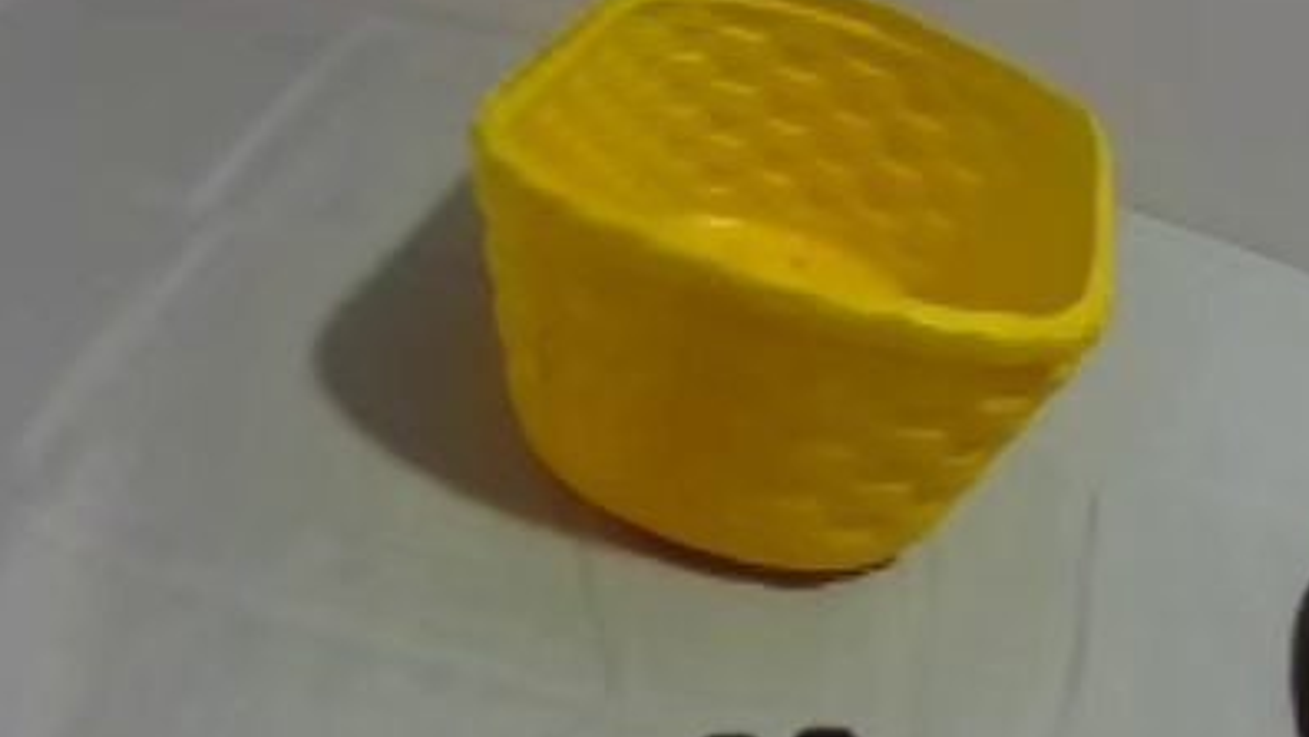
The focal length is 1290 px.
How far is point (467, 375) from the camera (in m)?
0.440
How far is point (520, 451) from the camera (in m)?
0.419
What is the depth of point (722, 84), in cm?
51.0
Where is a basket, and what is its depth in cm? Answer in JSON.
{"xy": [798, 193], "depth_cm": 54.1}
